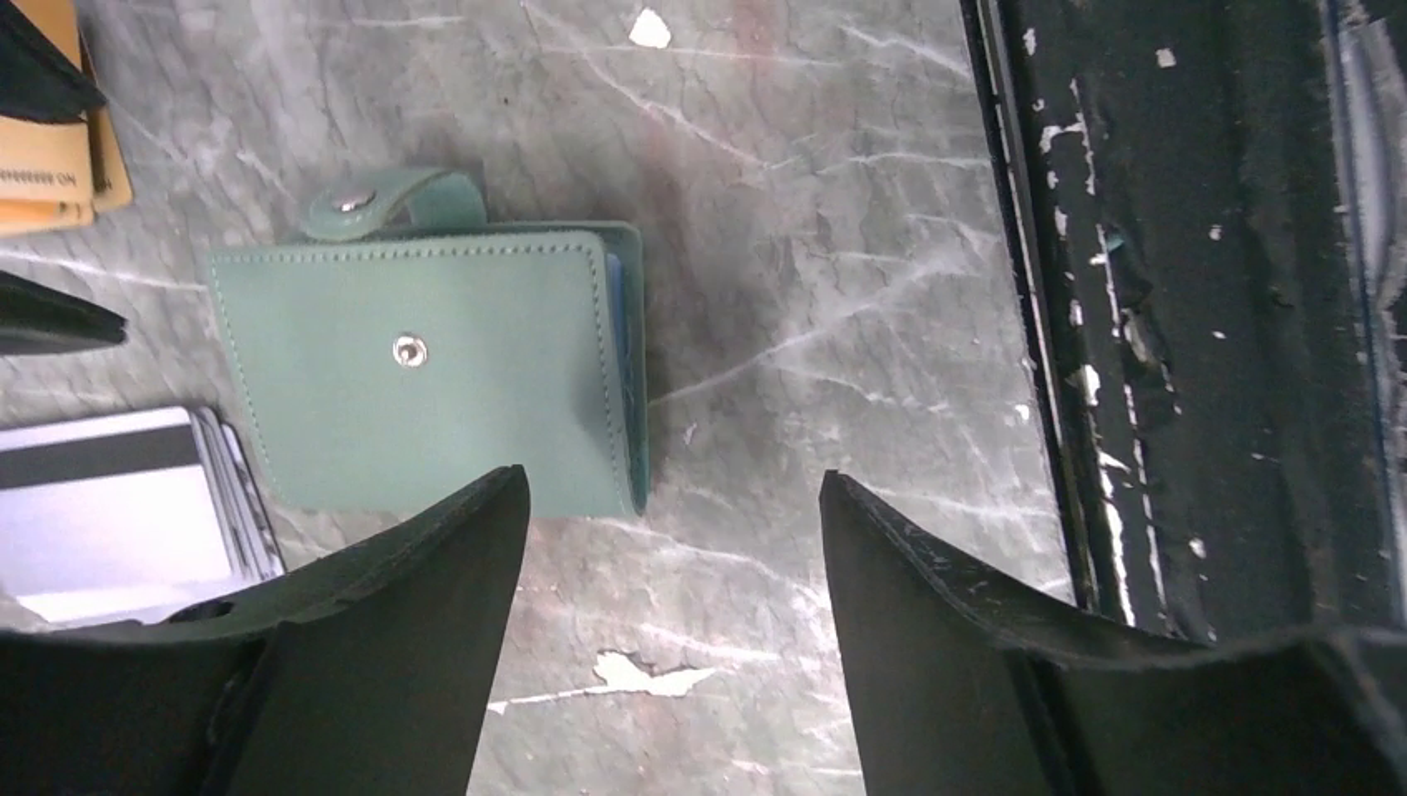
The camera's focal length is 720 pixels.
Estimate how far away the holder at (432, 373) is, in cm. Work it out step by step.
True span ≈ 11.1 cm
Edge pixels: (223, 343), (644, 343)
Span in the image = 644 − 223 = 421 px
Depth = focal length × true span / span in the image = 720 × 11.1 / 421 = 19.0 cm
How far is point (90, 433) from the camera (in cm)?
21.6
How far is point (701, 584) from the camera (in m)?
0.203
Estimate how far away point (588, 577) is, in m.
0.208
